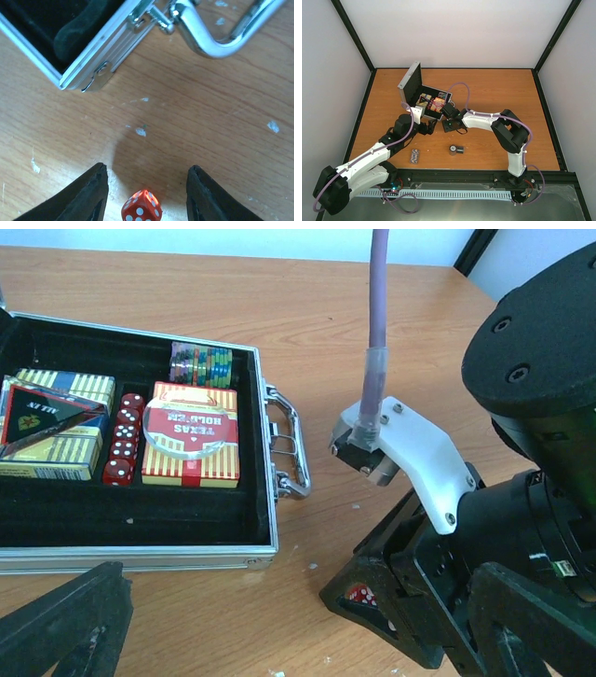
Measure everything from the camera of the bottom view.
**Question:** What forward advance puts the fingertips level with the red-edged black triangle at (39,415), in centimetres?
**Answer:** 15

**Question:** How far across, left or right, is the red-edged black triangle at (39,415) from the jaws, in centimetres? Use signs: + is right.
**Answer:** -17

